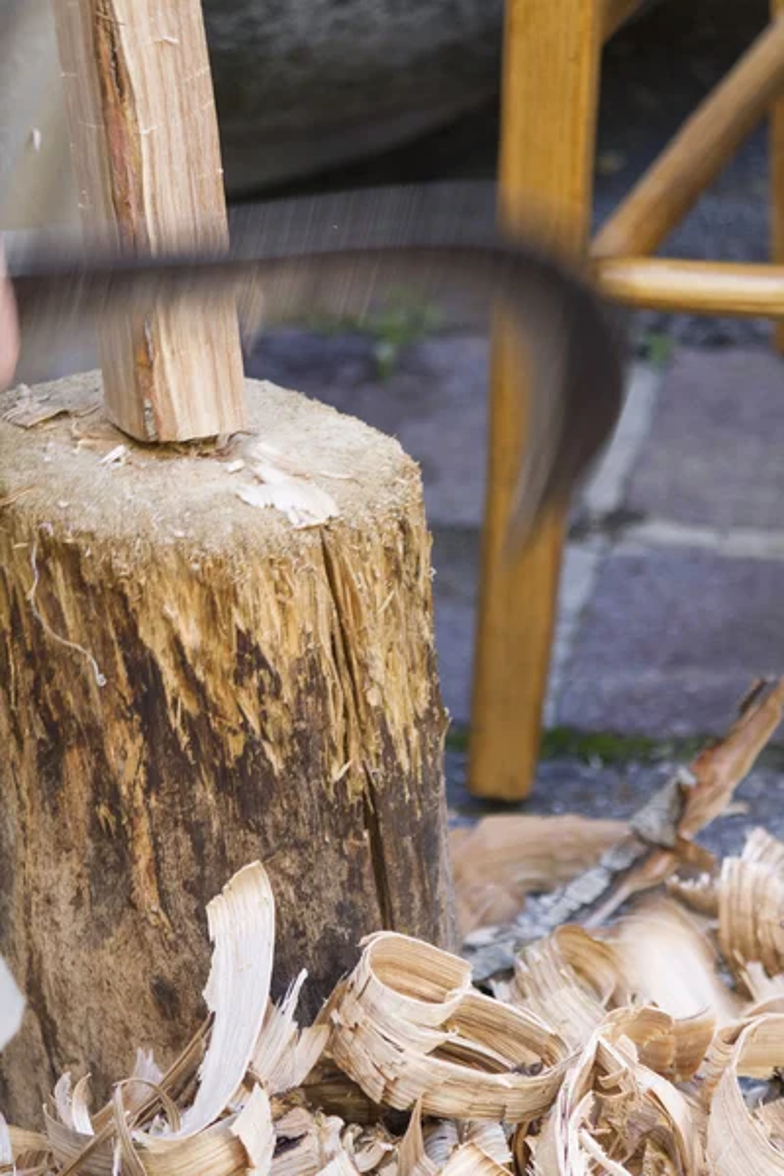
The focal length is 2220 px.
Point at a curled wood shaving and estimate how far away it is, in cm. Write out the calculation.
Pixel: (440, 1037)
Opposite edges: (342, 988), (553, 1092)
Span in the image = √((553 - 342)² + (1092 - 988)²) = 235 px
True span ≈ 12.0 cm
Distance = focal length × true span / span in the image = 2220 × 12.0 / 235 = 113.4 cm
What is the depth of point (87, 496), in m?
1.12
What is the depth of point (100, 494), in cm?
112.0
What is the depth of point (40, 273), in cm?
102.5
